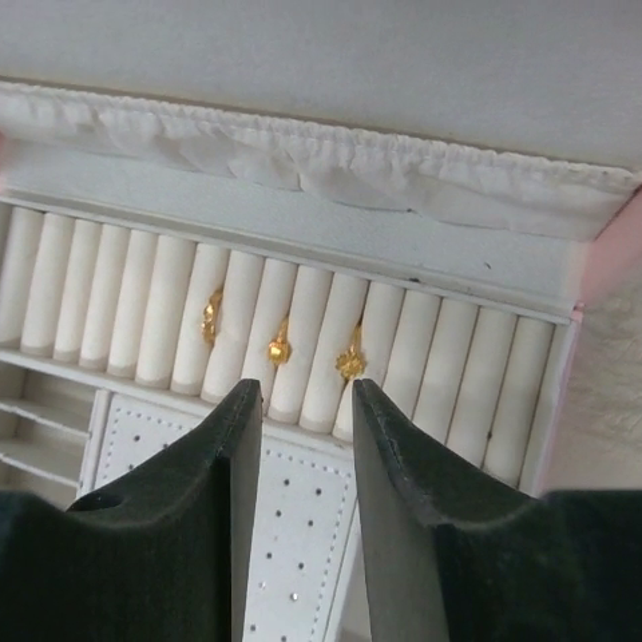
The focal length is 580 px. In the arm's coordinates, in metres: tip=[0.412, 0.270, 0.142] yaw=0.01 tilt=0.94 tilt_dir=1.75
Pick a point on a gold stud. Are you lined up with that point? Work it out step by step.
Gold stud: at (278, 351)
Going straight down, the gripper lands at: (371, 370)
Gap right in the picture ≈ -0.026 m
Gap up in the picture ≈ 0.010 m
Picture right, in the arm's axes = (cos(yaw), sin(yaw)) = (cos(0.01), sin(0.01)) = (1.000, 0.010)
Picture up, in the arm's axes = (-sin(yaw), cos(yaw)) = (-0.010, 1.000)
Move = gap right × picture right + gap up × picture up = -0.026 × (1.000, 0.010) + 0.010 × (-0.010, 1.000) = (-0.026, 0.010) m
New position = tip + move = (0.412, 0.270) + (-0.026, 0.010) = (0.386, 0.280) m
Length of the move = √((-0.026)² + 0.010²) = 0.028 m
Lined up (within 0.02 m)? 0.028 ≥ 0.02, so no
